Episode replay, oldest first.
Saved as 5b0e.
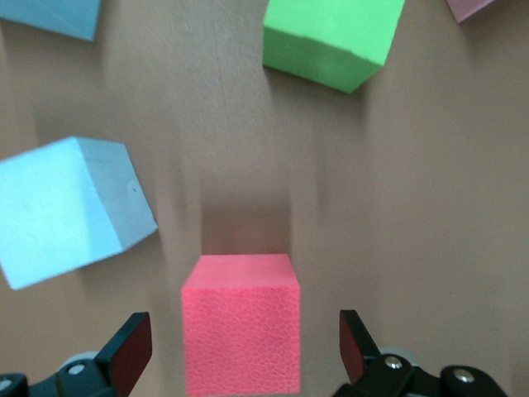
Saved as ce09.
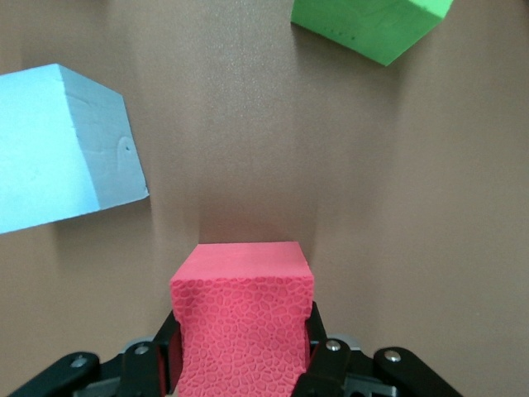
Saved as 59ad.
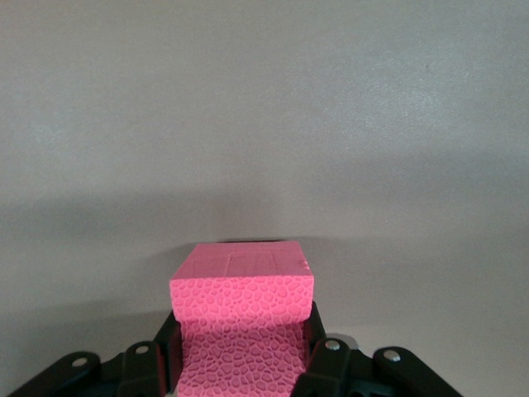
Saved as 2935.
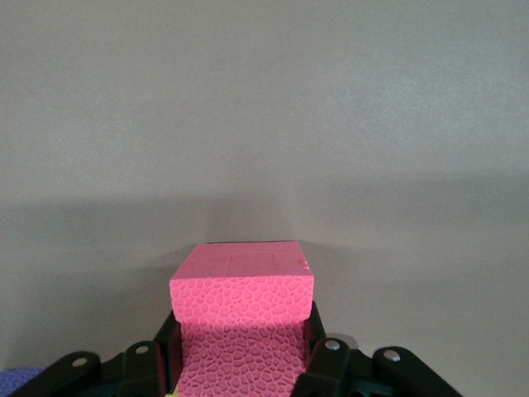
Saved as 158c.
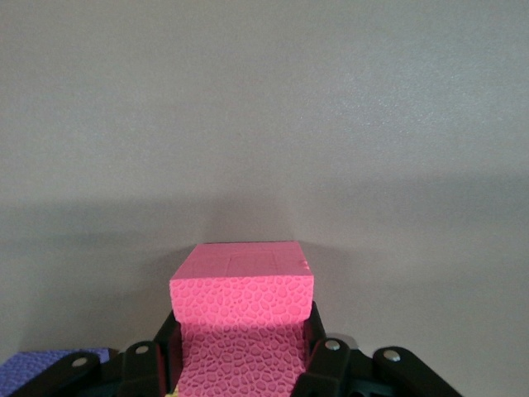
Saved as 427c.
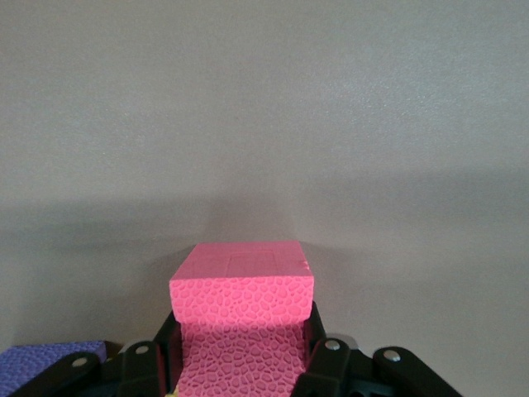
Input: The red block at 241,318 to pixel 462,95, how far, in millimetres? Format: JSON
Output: {"value_mm": 172}
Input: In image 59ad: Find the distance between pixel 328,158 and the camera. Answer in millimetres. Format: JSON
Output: {"value_mm": 204}
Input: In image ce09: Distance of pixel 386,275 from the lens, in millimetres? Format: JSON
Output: {"value_mm": 193}
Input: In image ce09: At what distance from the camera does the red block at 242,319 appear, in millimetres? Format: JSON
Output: {"value_mm": 128}
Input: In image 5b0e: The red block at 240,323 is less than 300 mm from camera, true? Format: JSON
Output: {"value": true}
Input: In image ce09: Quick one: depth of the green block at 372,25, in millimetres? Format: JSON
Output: {"value_mm": 150}
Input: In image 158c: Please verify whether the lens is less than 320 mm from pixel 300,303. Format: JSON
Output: {"value": true}
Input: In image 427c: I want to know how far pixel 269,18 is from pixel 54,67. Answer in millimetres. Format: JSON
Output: {"value_mm": 124}
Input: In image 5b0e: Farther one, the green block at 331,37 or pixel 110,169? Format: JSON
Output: {"value": "pixel 110,169"}
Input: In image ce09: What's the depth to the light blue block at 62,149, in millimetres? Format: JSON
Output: {"value_mm": 125}
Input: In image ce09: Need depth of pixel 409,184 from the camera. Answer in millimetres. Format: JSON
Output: {"value_mm": 187}
